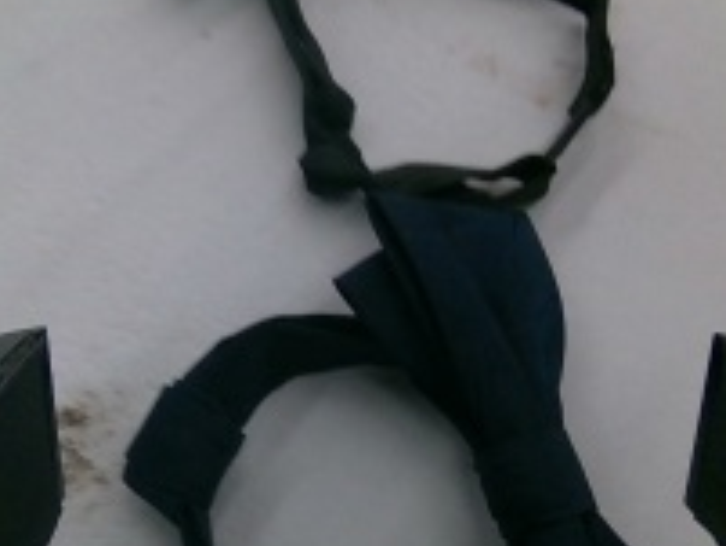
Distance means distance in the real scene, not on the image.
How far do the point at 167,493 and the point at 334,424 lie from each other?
0.04m

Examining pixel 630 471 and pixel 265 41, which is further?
pixel 265 41

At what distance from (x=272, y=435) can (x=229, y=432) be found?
1.1cm

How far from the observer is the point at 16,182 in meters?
0.19

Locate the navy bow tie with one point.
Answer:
(532,442)

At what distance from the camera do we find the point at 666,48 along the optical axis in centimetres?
21.2

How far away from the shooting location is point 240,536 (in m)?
0.15

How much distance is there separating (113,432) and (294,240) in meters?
0.06

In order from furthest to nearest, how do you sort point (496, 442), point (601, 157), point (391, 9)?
point (391, 9) → point (601, 157) → point (496, 442)

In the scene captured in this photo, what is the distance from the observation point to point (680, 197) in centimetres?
19.3

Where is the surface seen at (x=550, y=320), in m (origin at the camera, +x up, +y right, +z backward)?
(-0.010, 0.038, -0.163)

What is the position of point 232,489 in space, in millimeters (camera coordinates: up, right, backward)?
(-45, -27, -159)

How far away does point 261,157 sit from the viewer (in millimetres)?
196

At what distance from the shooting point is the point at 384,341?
0.527 feet

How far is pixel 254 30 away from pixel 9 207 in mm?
80

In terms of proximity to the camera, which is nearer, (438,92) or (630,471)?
(630,471)

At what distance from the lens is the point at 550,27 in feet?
0.70

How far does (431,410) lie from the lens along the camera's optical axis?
0.17 metres
